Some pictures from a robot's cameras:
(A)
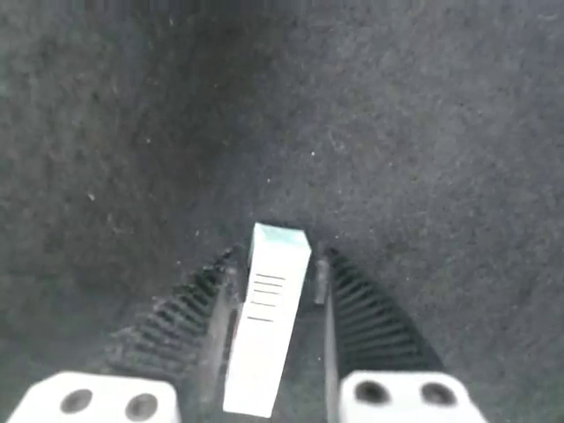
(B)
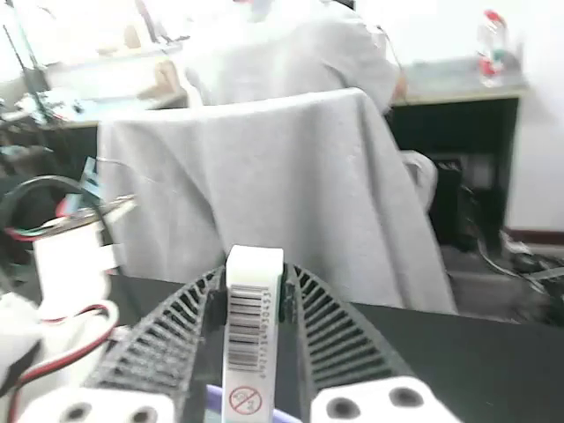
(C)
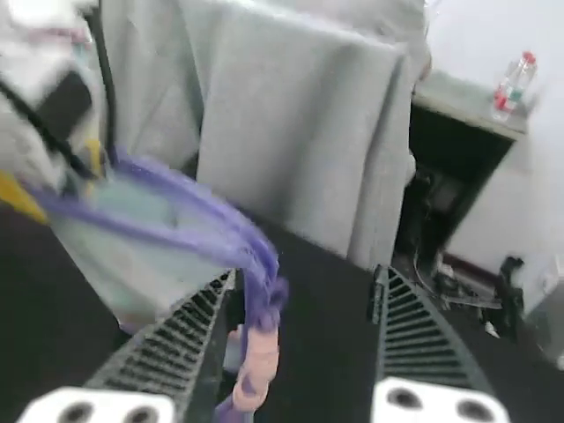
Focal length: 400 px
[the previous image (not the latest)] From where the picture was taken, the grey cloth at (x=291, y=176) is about 71.3 cm away.
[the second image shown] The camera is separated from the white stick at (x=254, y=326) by 13.0 cm.
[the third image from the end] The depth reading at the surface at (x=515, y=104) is 13.1 cm.
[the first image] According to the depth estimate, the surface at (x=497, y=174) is 13.8 cm from the camera.
